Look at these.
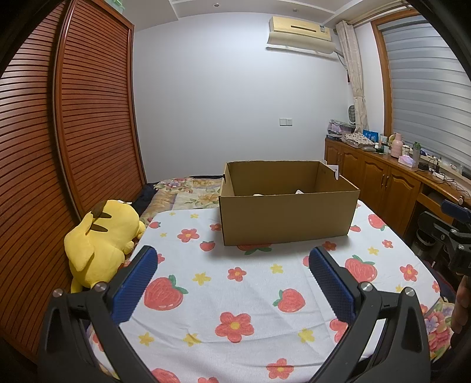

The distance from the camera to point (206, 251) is three hundred seventy-three millimetres.
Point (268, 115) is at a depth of two thousand six millimetres.
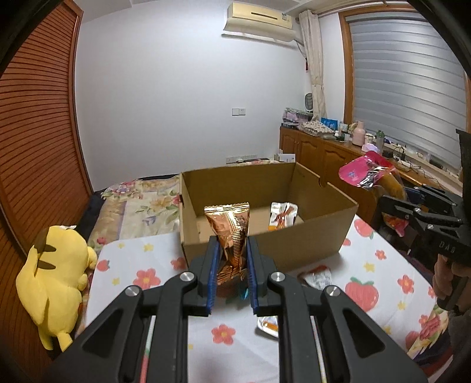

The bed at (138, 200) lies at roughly one thousand five millimetres from the camera.
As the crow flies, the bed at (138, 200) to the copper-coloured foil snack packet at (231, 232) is one thousand sixty-nine millimetres.
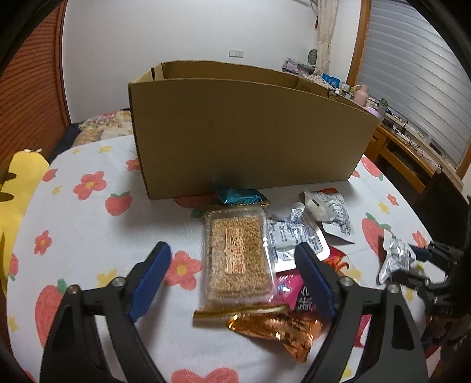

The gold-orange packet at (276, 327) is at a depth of ninety-five millimetres.
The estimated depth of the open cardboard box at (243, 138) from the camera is one hundred fifty-five millimetres.
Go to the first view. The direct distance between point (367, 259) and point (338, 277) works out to three hundred thirty-six millimetres.
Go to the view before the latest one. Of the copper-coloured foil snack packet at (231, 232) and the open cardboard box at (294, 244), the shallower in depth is the copper-coloured foil snack packet.
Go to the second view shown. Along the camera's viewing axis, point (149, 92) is one thousand five hundred thirty-four millimetres out.
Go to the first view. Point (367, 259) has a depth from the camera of two hundred ninety-five millimetres.
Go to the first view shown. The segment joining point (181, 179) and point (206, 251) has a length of one thousand two hundred ten millimetres.
